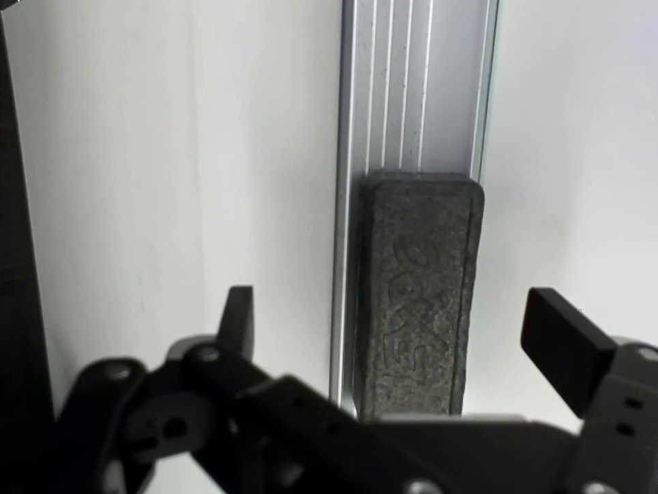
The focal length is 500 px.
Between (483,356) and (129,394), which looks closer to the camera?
(129,394)

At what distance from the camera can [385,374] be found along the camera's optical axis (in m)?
0.239

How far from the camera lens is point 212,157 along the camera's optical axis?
1.379ft

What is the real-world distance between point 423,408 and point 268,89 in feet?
0.757

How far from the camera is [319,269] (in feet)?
1.127

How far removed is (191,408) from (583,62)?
210 mm

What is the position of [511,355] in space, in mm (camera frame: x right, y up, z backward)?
(93, -55, -264)

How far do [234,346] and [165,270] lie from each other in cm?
44.4

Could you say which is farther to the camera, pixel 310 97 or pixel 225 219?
pixel 225 219

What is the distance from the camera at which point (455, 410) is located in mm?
246

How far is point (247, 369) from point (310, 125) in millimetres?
241

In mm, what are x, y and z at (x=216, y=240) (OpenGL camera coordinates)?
(-99, 6, -438)

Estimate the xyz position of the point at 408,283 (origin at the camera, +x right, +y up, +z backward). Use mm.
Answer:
(35, -17, -229)

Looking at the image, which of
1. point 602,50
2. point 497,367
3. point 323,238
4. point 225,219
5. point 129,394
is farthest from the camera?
point 225,219

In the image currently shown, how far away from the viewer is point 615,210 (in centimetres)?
22.3

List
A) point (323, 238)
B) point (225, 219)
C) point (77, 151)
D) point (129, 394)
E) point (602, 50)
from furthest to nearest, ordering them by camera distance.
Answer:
point (77, 151) > point (225, 219) > point (323, 238) > point (602, 50) > point (129, 394)

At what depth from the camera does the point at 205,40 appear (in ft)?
1.298

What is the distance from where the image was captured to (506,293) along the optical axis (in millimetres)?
259

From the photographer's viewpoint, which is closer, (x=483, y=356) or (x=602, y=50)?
(x=602, y=50)

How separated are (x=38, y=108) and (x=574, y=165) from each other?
0.844 metres

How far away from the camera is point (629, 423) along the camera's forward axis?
0.290 feet

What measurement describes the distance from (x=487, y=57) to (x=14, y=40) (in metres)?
0.913

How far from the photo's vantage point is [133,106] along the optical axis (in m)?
0.523
